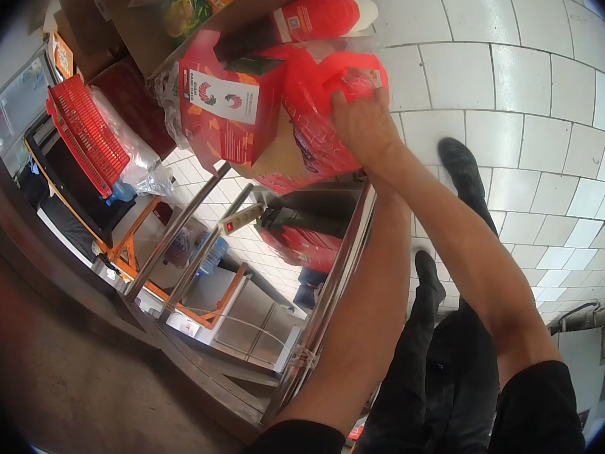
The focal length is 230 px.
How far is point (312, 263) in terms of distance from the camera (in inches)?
37.80

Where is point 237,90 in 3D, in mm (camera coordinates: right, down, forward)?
(-91, -189, 276)

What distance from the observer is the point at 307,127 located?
0.40m

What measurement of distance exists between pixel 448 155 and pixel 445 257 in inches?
19.99

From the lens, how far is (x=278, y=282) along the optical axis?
2.43 m

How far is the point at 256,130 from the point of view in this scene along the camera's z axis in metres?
0.34

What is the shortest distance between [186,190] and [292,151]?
152.9cm

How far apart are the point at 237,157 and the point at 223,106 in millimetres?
97

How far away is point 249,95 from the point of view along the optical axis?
281 mm

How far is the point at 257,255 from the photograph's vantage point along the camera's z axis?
215.8 centimetres

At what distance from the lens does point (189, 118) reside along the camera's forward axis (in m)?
0.36

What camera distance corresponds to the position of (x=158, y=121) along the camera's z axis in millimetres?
518

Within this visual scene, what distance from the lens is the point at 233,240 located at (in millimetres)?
2149

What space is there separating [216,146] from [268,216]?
0.58m

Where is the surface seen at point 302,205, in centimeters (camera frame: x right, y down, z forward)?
(0.1, -8.1, 87.5)

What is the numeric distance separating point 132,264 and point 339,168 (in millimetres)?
1660

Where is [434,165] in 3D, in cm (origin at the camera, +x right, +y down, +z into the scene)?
(44.5, -20.7, 67.4)

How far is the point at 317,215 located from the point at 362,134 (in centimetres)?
57.7
